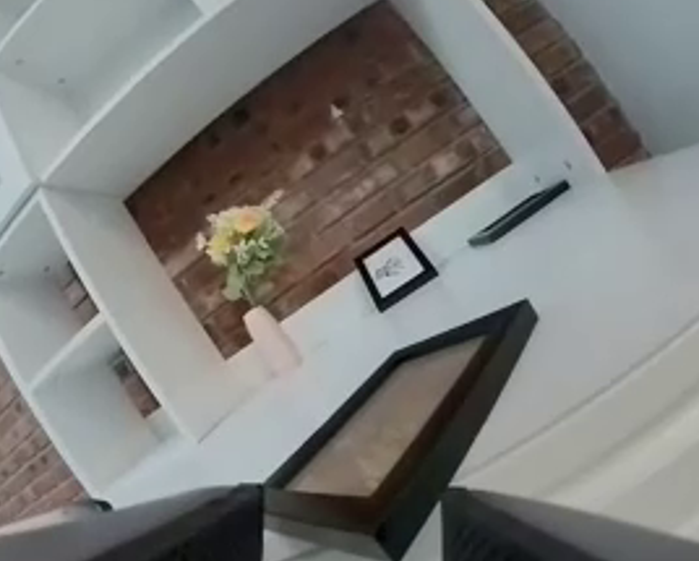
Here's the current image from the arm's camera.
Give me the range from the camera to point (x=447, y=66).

66.4 centimetres.

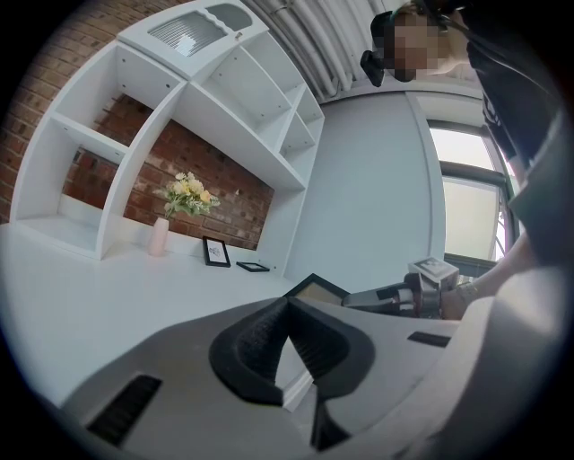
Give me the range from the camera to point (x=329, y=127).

116.8 centimetres.

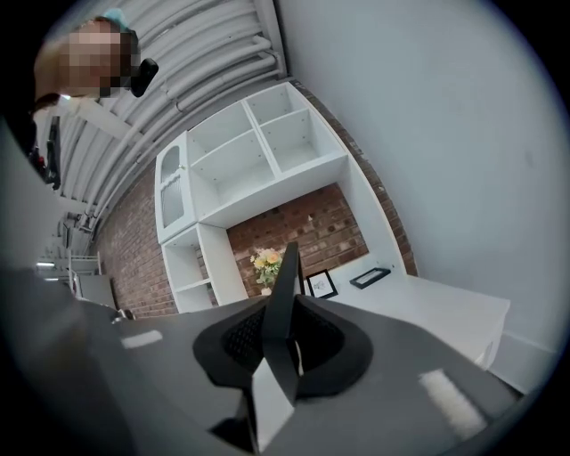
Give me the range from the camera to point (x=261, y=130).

53.3 centimetres.

